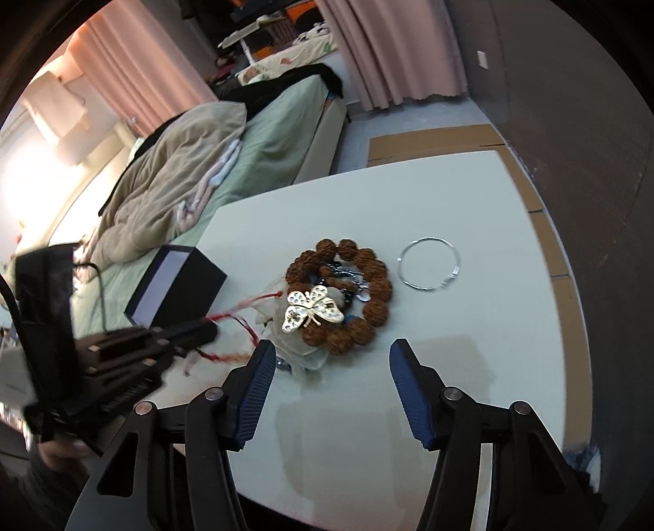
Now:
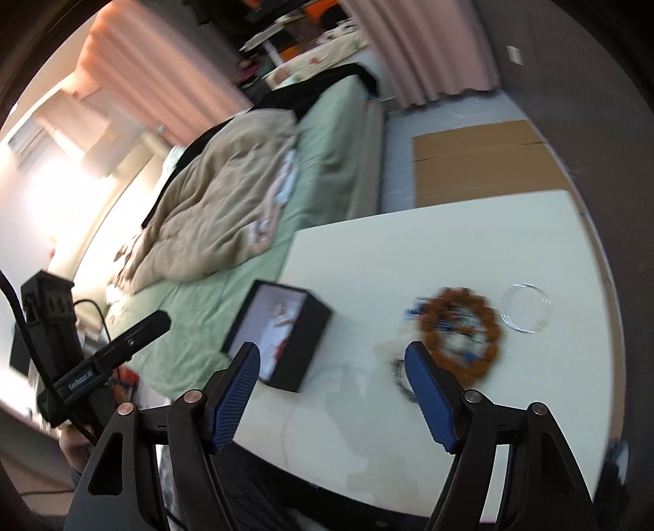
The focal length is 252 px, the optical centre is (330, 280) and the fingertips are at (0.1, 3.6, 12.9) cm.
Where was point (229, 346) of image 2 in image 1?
[133, 311]
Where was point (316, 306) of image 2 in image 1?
[201, 264]
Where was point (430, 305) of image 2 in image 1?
[301, 257]
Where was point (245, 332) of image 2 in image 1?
[147, 298]
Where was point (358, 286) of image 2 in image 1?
[253, 251]
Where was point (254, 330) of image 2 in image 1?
[157, 296]
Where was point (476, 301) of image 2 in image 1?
[359, 254]
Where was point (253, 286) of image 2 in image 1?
[158, 252]
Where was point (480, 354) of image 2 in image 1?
[361, 314]
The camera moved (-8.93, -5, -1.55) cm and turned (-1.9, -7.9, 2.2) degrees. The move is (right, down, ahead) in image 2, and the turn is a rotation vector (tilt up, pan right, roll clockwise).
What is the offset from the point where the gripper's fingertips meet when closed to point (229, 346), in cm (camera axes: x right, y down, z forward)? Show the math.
Same point in image 1: (133, 311)
Lens distortion: too large to triangulate
Estimated depth ≈ 31.2 cm
Right of the camera ≈ -13.5 cm
Down from the camera ≈ 8.8 cm
Offset = (right, down, depth) − fingertips = (-13.5, 8.8, 31.2) − (0.1, 3.6, 12.9) = (-13.6, 5.2, 18.3) cm
Between the fingers? no
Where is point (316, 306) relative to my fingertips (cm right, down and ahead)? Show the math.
Same point in image 1: (201, 264)
Lens distortion: too large to triangulate
Estimated depth ≈ 28.8 cm
Right of the camera = (x − centre x) × depth / focal length = (316 − 330) × 28.8 / 252 = -1.6 cm
Down from the camera = (y − centre y) × depth / focal length = (306 − 280) × 28.8 / 252 = 3.0 cm
Offset = (right, down, depth) − fingertips = (-1.6, 3.0, 28.8) − (0.1, 3.6, 12.9) = (-1.7, -0.6, 15.9) cm
Between the fingers? no
